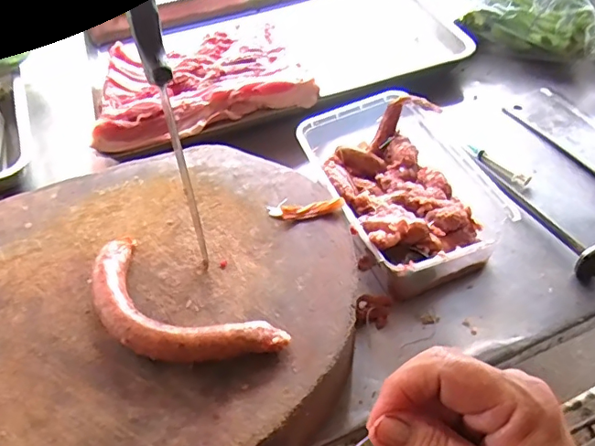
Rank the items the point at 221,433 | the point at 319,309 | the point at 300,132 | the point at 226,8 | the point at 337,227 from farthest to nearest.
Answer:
the point at 226,8, the point at 300,132, the point at 337,227, the point at 319,309, the point at 221,433

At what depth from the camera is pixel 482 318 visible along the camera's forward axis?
0.544 meters

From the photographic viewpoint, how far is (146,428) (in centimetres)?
39.2

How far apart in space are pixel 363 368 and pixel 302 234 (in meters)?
0.164

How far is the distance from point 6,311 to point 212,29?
56.5 cm

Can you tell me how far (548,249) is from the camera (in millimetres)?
602

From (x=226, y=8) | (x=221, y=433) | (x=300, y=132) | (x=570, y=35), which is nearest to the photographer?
(x=221, y=433)

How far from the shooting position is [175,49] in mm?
834

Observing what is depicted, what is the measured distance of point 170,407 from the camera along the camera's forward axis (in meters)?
0.404

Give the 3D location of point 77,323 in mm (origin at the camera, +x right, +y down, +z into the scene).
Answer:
(-196, 89, 462)

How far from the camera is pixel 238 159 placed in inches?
23.74

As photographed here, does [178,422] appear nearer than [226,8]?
Yes

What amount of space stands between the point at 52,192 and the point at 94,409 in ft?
0.881

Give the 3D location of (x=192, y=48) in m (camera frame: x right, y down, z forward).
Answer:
(-0.167, -0.278, 0.826)

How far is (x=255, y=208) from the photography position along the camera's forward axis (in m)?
0.545

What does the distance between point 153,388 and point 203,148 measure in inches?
12.07

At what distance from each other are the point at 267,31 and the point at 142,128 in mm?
288

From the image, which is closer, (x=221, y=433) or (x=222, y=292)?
(x=221, y=433)

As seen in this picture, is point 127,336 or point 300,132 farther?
point 300,132

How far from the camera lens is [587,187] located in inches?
25.54

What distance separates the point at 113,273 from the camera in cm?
47.1

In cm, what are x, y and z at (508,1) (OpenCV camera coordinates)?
(32.9, -34.6, 80.6)

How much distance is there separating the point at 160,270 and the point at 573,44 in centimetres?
68.2
